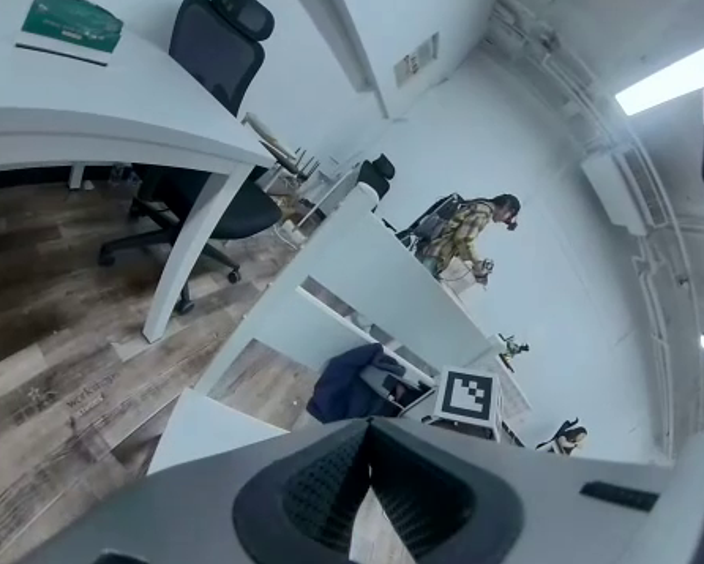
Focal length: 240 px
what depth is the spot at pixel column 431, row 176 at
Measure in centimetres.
around 251.1cm
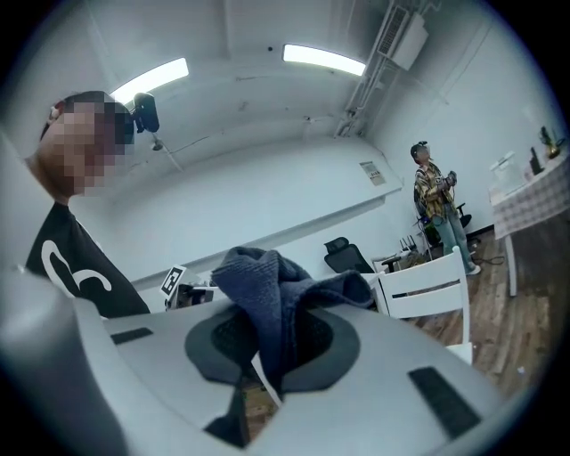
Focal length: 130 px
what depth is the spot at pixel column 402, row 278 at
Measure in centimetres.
around 42.8cm
